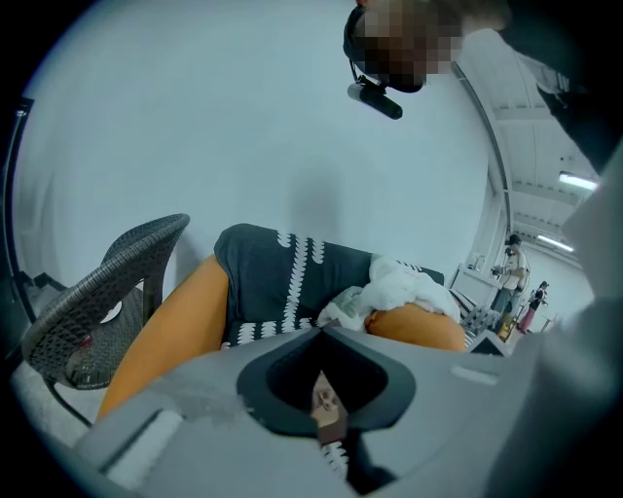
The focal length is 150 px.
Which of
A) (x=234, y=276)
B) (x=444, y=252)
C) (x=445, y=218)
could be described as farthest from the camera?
(x=444, y=252)

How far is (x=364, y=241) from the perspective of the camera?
2.146ft

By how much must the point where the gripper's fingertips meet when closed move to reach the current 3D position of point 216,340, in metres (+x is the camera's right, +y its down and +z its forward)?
(-0.239, 0.145, 0.159)

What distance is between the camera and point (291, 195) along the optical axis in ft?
1.618

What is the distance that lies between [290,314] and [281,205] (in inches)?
15.39

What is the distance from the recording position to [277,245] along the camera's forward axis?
470 mm

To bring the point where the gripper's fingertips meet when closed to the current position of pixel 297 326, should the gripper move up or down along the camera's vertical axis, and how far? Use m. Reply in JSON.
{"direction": "down", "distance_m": 0.196}

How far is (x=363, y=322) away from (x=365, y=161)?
2.060 ft

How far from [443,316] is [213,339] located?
0.781 m

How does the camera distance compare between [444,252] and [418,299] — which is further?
[444,252]

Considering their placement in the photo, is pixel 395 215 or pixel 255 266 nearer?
pixel 255 266

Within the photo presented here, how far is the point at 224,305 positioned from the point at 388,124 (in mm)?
967

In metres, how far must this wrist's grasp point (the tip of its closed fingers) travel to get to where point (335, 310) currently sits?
0.400

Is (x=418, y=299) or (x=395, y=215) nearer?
(x=418, y=299)

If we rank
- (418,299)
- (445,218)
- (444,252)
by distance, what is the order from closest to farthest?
1. (418,299)
2. (445,218)
3. (444,252)

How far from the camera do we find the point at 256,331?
39.5 centimetres

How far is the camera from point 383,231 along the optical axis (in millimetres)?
675

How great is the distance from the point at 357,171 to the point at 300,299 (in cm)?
54.4

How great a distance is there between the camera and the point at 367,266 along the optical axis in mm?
603

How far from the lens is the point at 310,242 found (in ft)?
1.717

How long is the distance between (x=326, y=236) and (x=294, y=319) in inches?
13.26

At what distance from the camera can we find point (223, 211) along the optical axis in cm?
43.3

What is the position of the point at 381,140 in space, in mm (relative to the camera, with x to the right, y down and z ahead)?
(283, -510, 532)

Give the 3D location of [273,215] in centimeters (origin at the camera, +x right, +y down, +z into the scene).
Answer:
(-15.6, -13.6, 49.3)

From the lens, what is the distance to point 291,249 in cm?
48.6

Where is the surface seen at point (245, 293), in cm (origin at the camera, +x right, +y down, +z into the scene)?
(-22.1, 12.0, 41.9)

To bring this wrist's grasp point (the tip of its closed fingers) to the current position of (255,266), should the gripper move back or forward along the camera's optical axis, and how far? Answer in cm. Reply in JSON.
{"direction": "forward", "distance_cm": 32.6}
